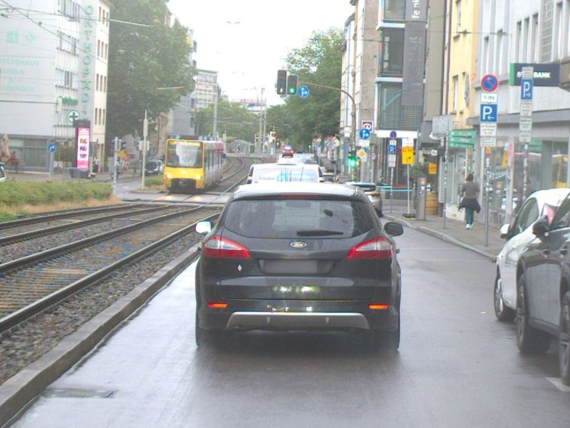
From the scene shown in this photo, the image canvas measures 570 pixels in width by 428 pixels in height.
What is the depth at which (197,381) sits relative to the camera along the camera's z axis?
14911mm

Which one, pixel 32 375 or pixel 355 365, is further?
pixel 355 365

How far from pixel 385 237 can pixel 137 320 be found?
487cm

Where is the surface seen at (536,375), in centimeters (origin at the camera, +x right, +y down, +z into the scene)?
(198, 127, 1592)

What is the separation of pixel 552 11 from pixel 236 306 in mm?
35224

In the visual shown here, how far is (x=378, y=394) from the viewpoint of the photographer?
14318mm

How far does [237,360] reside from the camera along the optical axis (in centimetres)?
1656

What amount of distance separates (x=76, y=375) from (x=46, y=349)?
2.11m

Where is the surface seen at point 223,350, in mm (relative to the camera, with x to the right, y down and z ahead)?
(-518, 1149, 17130)

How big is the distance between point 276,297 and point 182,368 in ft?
3.15

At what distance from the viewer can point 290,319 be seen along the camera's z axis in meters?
16.5

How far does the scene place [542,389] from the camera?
47.3ft

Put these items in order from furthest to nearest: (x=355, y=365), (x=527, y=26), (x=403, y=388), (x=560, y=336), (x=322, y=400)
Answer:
(x=527, y=26)
(x=560, y=336)
(x=355, y=365)
(x=403, y=388)
(x=322, y=400)

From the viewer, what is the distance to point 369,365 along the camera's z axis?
650 inches

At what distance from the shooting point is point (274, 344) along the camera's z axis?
16485 mm

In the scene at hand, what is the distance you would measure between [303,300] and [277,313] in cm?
24

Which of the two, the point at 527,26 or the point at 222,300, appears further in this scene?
the point at 527,26

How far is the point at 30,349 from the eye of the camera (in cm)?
1706

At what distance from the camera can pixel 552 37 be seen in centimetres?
5106

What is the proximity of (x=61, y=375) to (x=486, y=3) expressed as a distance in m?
62.1

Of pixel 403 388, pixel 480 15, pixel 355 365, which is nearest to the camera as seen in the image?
pixel 403 388

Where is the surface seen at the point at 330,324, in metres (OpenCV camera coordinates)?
(0.38, 0.90, 16.54)

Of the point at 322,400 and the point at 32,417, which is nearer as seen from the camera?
the point at 32,417
